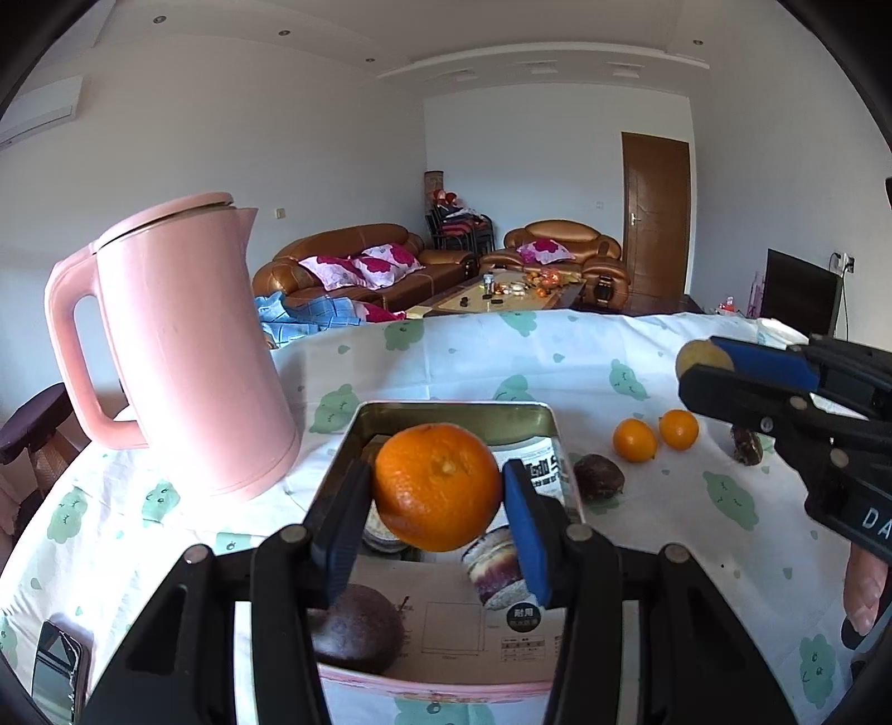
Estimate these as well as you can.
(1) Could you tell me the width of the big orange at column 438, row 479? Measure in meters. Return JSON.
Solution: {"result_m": 0.043}
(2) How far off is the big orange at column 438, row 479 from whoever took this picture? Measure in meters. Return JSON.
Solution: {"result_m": 0.103}
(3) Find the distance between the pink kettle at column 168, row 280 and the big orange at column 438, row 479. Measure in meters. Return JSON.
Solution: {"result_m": 0.202}
